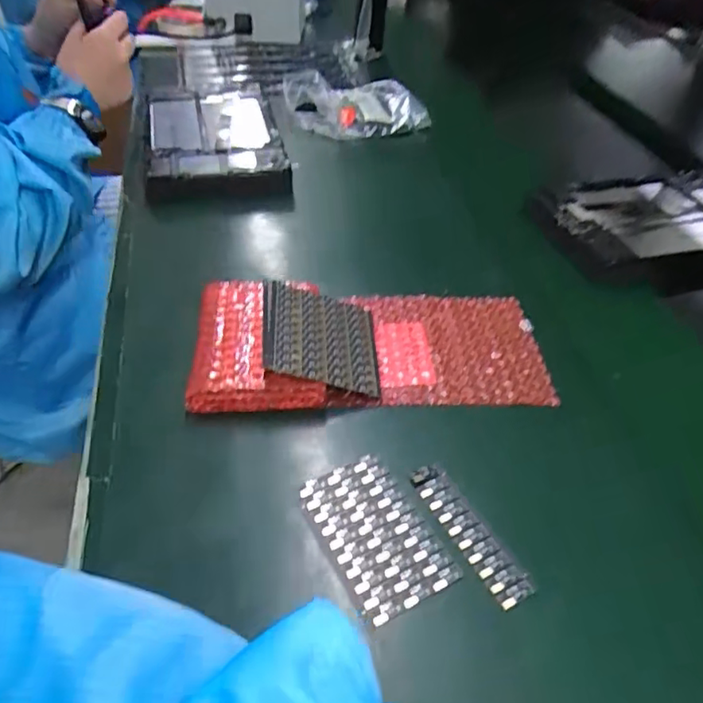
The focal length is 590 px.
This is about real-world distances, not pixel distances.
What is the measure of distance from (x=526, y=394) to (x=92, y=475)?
30.9 cm

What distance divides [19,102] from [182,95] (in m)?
0.215

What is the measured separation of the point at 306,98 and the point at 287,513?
2.153ft

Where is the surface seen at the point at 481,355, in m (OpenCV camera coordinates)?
(0.105, 0.003, 0.474)

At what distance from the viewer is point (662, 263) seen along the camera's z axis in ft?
1.874

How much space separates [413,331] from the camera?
19.25 inches

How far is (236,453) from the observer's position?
1.329 ft

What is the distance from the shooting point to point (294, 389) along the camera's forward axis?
0.414 meters

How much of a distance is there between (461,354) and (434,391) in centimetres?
4.7

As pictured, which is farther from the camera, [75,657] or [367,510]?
[367,510]

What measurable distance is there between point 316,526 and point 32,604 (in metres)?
0.159

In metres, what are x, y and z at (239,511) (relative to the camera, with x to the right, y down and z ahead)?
(-0.070, 0.101, 0.370)

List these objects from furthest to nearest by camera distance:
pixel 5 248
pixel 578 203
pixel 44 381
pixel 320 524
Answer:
pixel 44 381
pixel 578 203
pixel 5 248
pixel 320 524

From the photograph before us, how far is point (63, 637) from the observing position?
247 millimetres

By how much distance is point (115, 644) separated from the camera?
24.8 centimetres

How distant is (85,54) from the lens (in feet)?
2.372

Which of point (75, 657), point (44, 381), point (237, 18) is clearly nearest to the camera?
point (75, 657)

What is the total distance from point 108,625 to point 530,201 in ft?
1.951

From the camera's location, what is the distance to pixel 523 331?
0.495 m

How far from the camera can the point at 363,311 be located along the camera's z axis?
50.5 cm

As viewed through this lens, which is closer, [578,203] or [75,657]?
[75,657]

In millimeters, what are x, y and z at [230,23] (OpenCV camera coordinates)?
(-217, -588, 1057)
